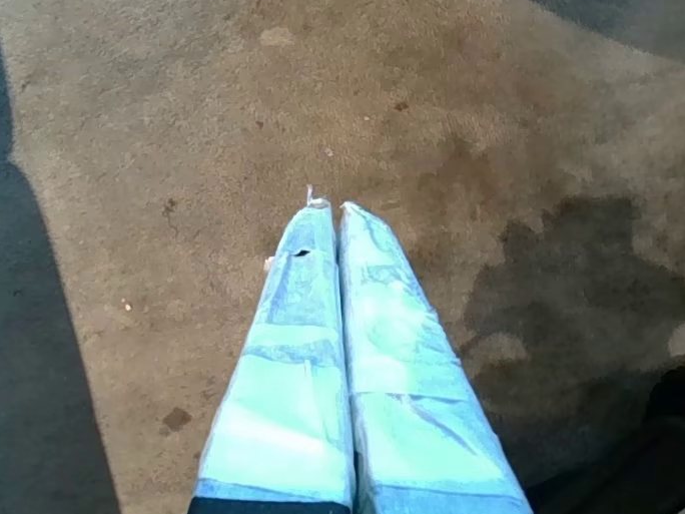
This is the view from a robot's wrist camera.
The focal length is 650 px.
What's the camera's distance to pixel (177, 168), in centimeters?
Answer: 56.0cm
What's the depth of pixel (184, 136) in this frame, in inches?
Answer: 22.0in
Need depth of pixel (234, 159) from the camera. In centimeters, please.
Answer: 56.3cm
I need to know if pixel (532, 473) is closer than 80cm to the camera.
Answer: yes
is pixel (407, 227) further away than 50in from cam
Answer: no
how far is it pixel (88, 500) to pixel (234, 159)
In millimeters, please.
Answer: 336mm
